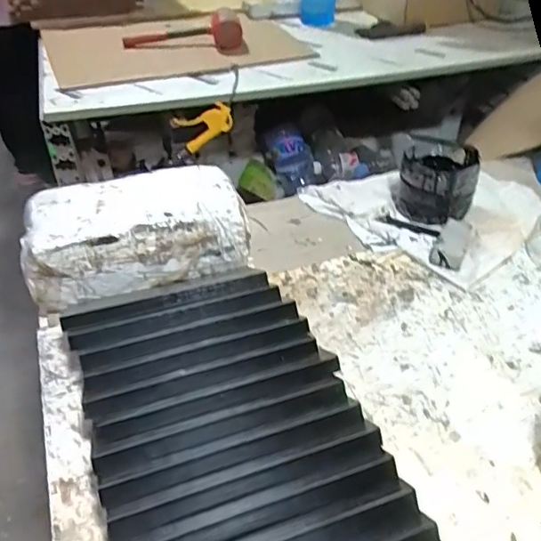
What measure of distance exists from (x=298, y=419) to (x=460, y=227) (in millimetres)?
388

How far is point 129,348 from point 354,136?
1347 mm

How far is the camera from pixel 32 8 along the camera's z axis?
1.634m

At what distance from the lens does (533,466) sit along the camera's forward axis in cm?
46.4

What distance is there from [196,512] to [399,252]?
1.414ft

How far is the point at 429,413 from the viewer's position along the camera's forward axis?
0.504 metres

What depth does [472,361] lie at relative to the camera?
0.555 metres

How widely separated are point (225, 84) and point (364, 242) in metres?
0.685

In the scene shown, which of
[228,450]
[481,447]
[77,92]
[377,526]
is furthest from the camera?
[77,92]

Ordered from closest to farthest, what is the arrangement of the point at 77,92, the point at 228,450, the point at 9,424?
the point at 228,450 → the point at 77,92 → the point at 9,424

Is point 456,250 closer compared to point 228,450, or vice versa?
point 228,450

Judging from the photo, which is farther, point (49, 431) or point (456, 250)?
point (456, 250)

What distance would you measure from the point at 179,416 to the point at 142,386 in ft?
0.145

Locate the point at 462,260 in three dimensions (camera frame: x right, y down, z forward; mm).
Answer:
(238, -13, 665)

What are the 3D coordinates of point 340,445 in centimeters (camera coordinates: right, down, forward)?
(5.3, 13.2, 40.3)

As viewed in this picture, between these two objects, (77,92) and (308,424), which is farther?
(77,92)

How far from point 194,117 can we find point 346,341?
0.801 metres

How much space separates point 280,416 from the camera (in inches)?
16.61

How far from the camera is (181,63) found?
4.904 ft

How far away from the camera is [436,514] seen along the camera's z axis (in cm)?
42.9

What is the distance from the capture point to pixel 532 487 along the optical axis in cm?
44.9

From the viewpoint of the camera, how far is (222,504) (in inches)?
14.60

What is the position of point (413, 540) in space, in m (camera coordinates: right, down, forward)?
(0.092, 0.174, 0.346)
